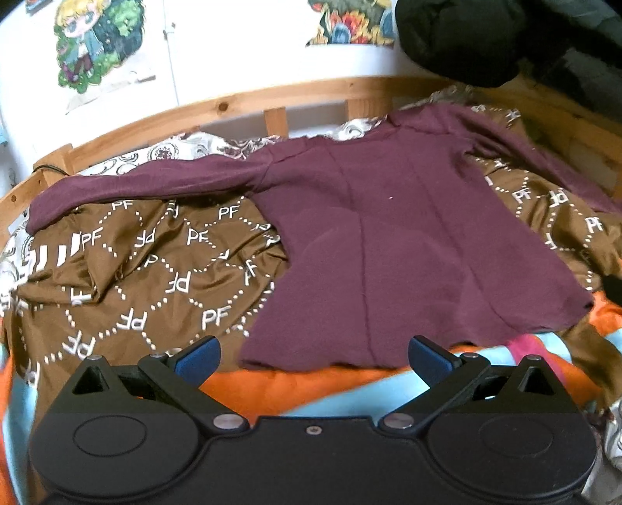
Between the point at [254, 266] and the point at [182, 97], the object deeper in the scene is the point at [182, 97].
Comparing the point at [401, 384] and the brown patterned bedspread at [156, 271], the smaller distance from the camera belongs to the point at [401, 384].
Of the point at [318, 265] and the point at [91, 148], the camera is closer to the point at [318, 265].
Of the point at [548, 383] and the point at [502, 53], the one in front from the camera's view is the point at [548, 383].
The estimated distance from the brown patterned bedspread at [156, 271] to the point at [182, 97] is 441 millimeters.
